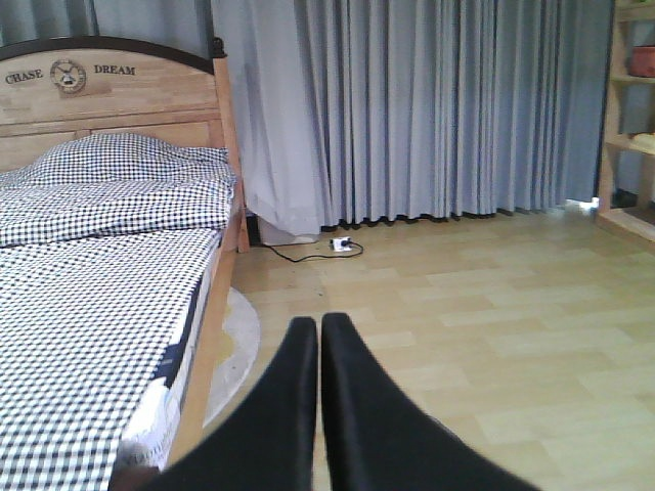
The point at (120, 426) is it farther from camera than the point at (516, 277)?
no
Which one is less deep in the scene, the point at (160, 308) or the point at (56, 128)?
the point at (160, 308)
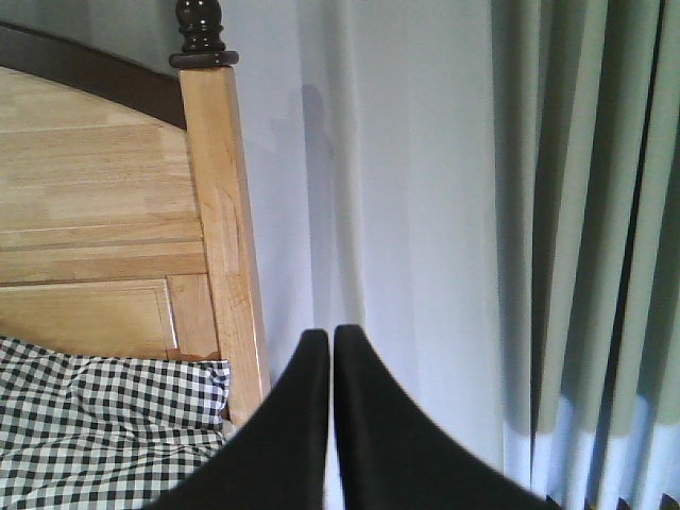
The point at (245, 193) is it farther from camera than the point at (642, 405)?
no
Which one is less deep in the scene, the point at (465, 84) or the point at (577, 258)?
the point at (465, 84)
